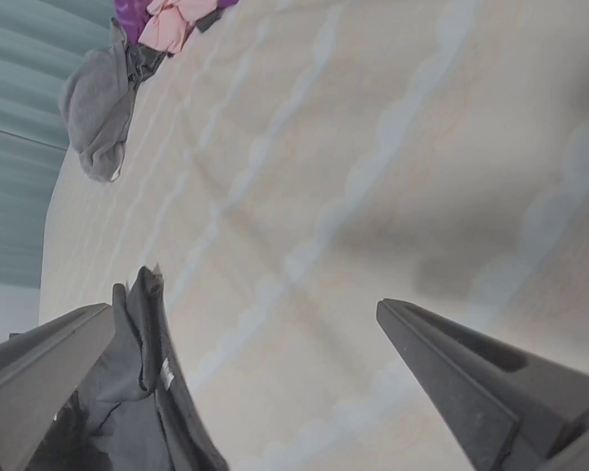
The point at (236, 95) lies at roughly 8.7 in from the camera.
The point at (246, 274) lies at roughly 7.6 in from the camera.
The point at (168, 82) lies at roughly 12.9 in from the camera.
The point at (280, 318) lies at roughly 6.7 in from the camera.
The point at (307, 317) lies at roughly 6.2 in from the camera.
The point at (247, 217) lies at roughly 7.7 in from the camera.
